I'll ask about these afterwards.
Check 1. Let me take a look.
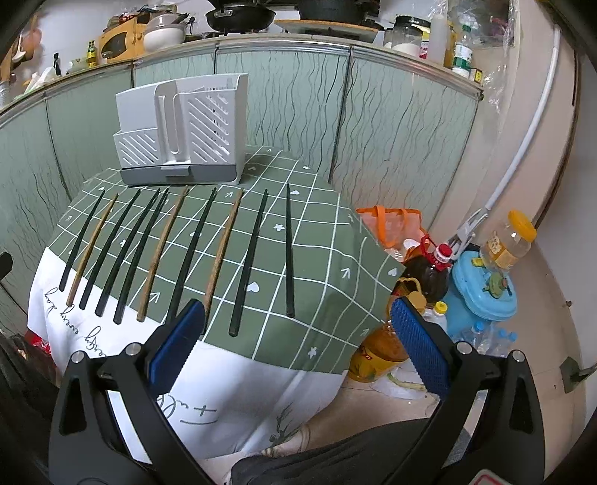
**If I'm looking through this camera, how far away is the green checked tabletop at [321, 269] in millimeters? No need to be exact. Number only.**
255

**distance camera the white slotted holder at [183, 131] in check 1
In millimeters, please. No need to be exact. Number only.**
300

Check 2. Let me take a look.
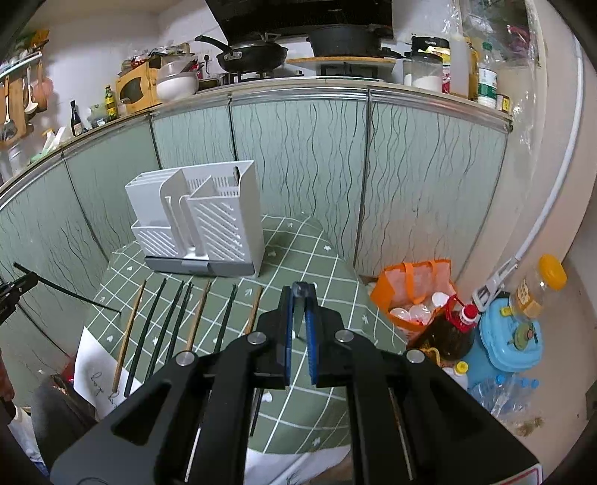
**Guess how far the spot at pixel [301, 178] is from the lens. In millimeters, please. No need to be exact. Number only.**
738

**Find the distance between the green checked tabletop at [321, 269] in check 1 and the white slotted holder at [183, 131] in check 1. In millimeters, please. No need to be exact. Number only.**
291

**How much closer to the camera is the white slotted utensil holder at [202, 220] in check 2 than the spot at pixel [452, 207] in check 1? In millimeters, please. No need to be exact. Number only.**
333

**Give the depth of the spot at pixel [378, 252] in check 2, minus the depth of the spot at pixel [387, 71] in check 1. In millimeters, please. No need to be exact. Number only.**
285

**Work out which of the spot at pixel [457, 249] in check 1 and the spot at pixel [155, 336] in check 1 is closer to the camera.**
spot at pixel [155, 336] in check 1

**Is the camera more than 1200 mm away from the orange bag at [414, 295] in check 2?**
no

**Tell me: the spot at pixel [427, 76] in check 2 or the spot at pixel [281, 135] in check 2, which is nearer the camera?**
spot at pixel [427, 76] in check 2

